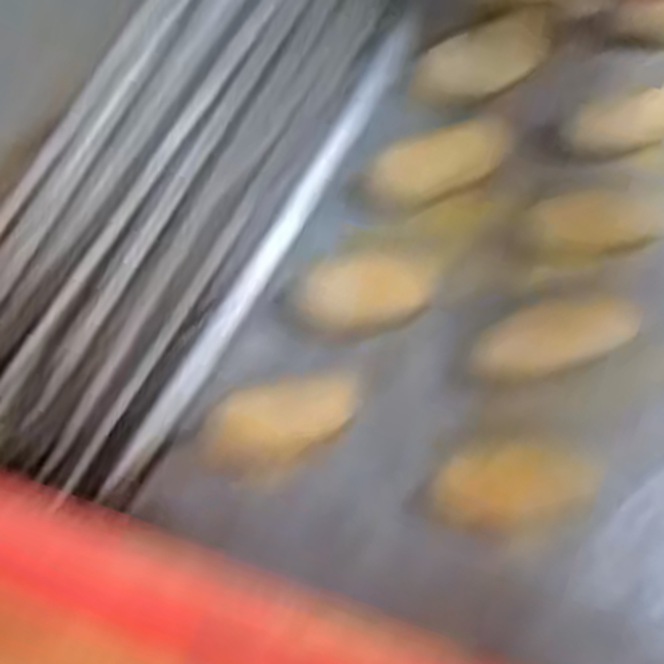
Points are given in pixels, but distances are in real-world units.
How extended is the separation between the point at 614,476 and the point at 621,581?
52 mm

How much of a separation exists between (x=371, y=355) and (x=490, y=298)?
64 mm

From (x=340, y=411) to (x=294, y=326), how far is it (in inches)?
1.86

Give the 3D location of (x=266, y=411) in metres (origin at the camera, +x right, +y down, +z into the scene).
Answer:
(-0.029, 0.037, 0.583)

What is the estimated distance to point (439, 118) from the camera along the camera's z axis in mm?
686

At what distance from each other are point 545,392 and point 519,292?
55 mm

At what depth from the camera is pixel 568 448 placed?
1.869 feet

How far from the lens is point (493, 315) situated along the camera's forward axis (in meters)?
0.61

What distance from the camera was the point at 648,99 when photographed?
67.3cm

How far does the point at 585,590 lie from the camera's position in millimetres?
531

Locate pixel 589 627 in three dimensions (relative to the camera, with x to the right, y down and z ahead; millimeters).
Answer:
(108, 124, 520)

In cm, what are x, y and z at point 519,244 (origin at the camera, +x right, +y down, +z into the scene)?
(9.3, -4.3, 62.6)

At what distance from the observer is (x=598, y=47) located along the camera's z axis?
71.0 cm

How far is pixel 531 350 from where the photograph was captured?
23.45 inches

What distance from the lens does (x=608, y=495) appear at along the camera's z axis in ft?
1.83

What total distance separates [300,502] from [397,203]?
17.3 cm

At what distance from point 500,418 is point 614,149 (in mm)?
171

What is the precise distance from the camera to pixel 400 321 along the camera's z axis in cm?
60.5
